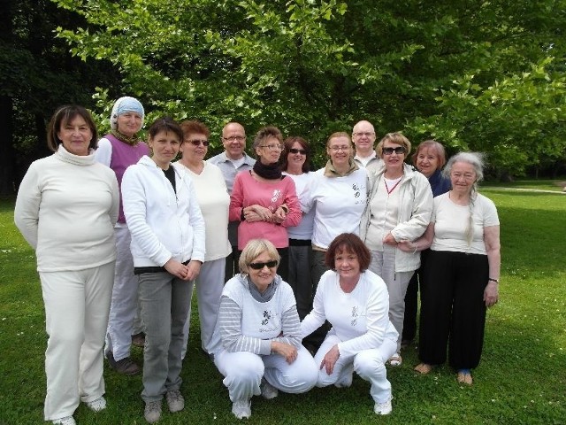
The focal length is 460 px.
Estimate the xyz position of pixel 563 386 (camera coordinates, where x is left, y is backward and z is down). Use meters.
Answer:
(-2.63, -4.27, 1.62)

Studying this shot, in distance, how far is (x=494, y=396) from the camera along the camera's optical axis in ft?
13.3

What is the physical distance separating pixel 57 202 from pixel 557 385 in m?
4.63

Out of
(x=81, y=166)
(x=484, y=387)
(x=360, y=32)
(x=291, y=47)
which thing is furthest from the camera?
(x=360, y=32)

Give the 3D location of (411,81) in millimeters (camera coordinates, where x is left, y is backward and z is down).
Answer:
(-2404, -8523, -2437)

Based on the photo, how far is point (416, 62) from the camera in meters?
8.90

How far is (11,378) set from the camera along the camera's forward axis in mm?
4301

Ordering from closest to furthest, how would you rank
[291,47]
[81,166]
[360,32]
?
[81,166]
[291,47]
[360,32]

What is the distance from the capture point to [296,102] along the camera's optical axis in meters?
8.97

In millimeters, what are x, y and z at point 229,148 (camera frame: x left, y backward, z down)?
(568, -4844, -681)

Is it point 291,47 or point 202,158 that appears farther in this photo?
point 291,47

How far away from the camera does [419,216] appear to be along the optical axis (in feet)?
14.0

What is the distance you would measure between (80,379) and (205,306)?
1203mm

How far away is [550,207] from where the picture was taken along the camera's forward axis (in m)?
21.4

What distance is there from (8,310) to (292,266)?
4297 millimetres

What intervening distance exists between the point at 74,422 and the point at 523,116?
746cm

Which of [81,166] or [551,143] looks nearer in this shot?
[81,166]

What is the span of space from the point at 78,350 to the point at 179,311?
79 centimetres

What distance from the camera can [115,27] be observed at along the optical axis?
8734mm

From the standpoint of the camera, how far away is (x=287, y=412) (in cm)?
375

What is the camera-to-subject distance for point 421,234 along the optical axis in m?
4.27

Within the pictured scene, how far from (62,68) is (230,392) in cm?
2297

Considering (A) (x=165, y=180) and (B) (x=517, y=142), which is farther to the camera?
(B) (x=517, y=142)
